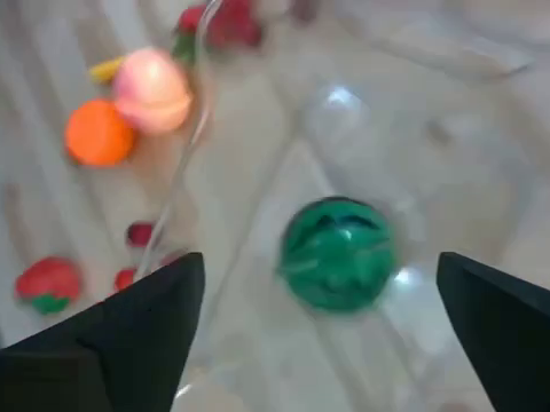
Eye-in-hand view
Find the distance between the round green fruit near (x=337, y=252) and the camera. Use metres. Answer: The round green fruit near (x=337, y=252) sits about 0.207 metres away.
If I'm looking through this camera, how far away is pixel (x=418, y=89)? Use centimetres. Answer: Pixel (x=418, y=89) sits about 21.8 centimetres away.
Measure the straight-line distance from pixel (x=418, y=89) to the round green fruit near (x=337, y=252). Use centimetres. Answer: About 10.9 centimetres apart.
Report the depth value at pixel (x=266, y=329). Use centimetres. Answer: Close to 26.1 centimetres.
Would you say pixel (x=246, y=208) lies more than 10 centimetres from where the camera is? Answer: yes
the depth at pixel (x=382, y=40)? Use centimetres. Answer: Roughly 22.7 centimetres from the viewpoint.
